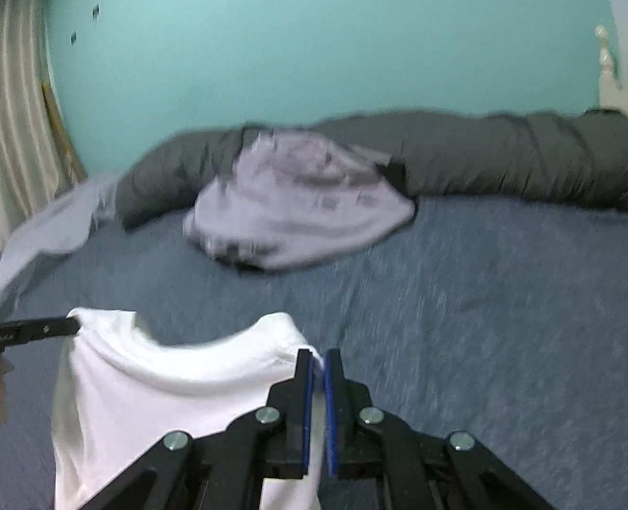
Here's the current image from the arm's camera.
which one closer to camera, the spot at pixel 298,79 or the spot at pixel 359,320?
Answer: The spot at pixel 359,320.
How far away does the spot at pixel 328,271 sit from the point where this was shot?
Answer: 48.5 cm.
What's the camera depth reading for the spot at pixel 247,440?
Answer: 6.2 cm.
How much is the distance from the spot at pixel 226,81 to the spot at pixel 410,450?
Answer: 122.7 cm.
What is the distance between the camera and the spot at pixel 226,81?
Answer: 97.0 cm.
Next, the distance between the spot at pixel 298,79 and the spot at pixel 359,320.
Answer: 89.6 cm.
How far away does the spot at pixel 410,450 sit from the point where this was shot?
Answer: 5.8 cm.
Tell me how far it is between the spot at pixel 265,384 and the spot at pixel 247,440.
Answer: 9.0 cm.
